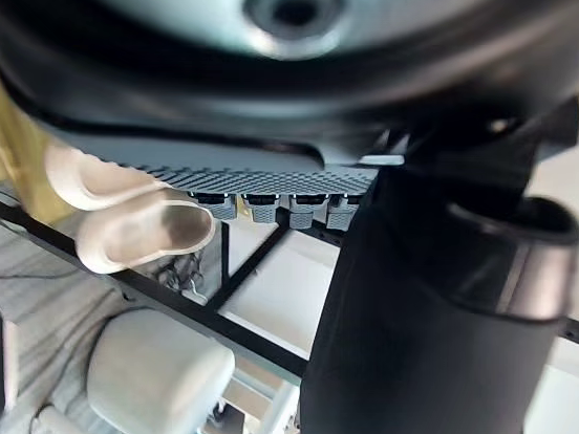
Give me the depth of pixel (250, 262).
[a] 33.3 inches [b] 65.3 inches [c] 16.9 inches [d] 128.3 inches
[c] 16.9 inches
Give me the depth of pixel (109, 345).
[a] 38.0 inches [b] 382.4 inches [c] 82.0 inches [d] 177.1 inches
[a] 38.0 inches
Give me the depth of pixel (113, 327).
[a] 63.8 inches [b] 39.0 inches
[b] 39.0 inches
